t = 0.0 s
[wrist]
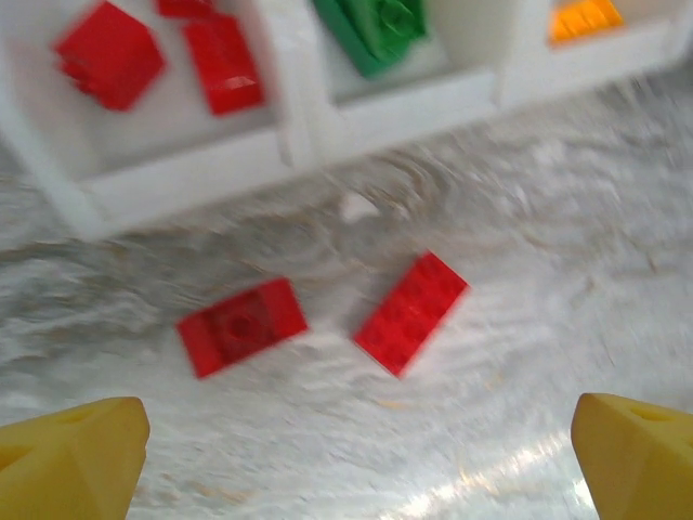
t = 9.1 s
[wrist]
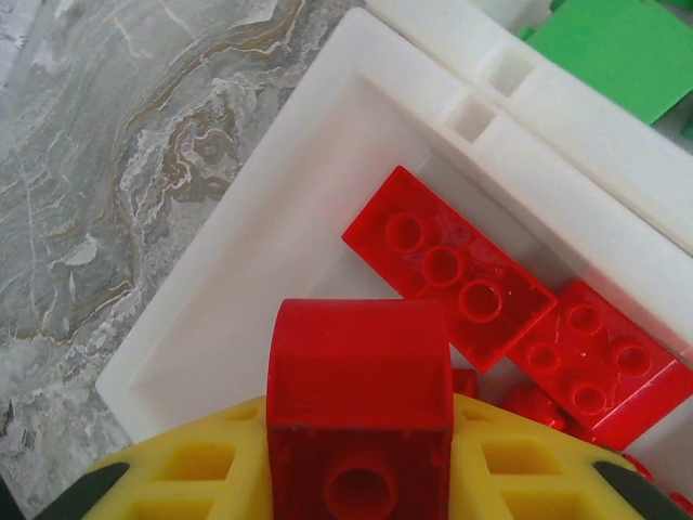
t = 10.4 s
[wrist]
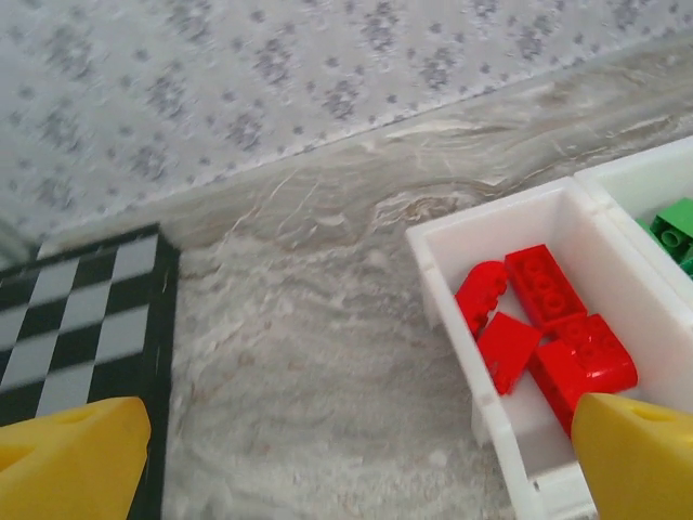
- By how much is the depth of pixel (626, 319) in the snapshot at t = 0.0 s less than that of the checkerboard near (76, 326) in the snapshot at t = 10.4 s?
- 9.0 centimetres.
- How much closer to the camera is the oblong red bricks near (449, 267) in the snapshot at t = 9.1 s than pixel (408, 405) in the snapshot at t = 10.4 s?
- 16.3 centimetres.
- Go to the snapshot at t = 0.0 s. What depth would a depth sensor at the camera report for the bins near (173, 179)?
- 19.9 centimetres.
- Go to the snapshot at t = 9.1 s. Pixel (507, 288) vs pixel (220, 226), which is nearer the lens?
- Pixel (220, 226).
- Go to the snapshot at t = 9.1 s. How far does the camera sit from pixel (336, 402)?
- 6.9 centimetres.
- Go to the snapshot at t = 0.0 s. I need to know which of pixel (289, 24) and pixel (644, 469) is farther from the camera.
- Pixel (289, 24).
